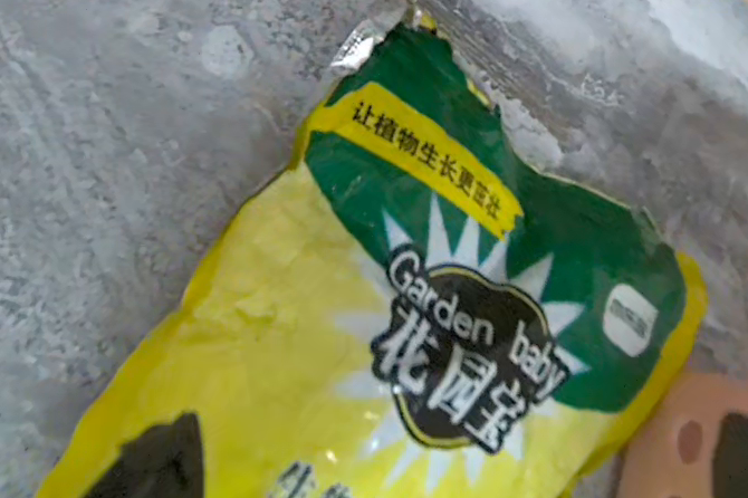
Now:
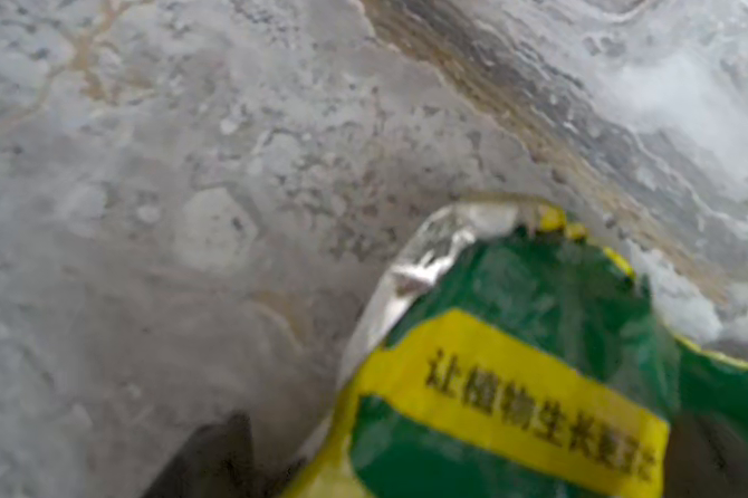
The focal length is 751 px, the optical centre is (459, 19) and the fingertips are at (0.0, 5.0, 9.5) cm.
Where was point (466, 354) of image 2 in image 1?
[377, 106]
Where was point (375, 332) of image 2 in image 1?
[331, 95]
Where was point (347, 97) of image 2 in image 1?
out of view
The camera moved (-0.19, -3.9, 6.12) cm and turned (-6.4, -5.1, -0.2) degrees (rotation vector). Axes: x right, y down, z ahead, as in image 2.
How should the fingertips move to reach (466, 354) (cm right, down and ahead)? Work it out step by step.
Match in image 1: (377, 106)
Lens distortion: small
With the camera's turn undone = (377, 106) rotated by (6.4, 5.1, 0.2) degrees = (444, 21)
Disparity in y = 21 − 354 = -333 px
Pixels from centre = 21 − 19 = 2 px
Depth = (focal length × move down − pixels from centre × move ahead) ÷ disparity = (751 × (-3.9) − 2 × 6.12) ÷ (-333) = (-2928.9 − 12.24) ÷ (-333) = -2941.14 ÷ (-333) = 8.8 cm
Right of the camera ≈ 0.1 cm
Down from the camera ≈ 3.7 cm
From the fingertips = (right, down, depth) − fingertips = (0.1, 3.7, 8.8) − (0.0, 5.0, 9.5) = (0.1, -1.3, -0.7) cm
Between the fingers? maybe
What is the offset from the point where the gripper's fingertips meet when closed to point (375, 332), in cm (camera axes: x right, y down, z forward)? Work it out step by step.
Match in image 1: (331, 95)
Lens distortion: small
With the camera's turn undone = (331, 95) rotated by (6.4, 5.1, 0.2) degrees = (399, 10)
Disparity in y = 10 − 332 = -322 px
Pixels from centre = 10 − 19 = -9 px
Depth = (focal length × move down − pixels from centre × move ahead) ÷ disparity = (751 × (-3.9) − (-9) × 6.12) ÷ (-322) = (-2928.9 − (-55.08)) ÷ (-322) = -2873.82 ÷ (-322) = 8.9 cm
Right of the camera ≈ -1.0 cm
Down from the camera ≈ 3.5 cm
From the fingertips = (right, down, depth) − fingertips = (-1.0, 3.5, 8.9) − (0.0, 5.0, 9.5) = (-1.0, -1.5, -0.6) cm
Between the fingers? maybe
